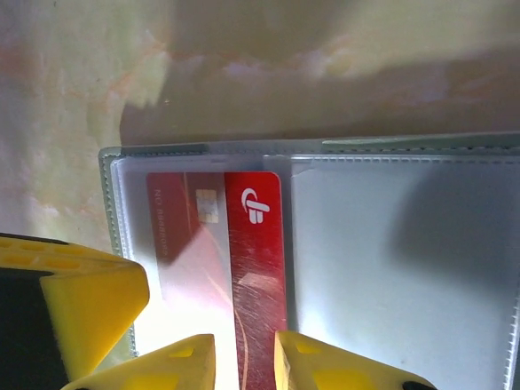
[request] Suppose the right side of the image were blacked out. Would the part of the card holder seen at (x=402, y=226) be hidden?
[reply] yes
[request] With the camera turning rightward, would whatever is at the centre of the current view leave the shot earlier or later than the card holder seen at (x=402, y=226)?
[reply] earlier
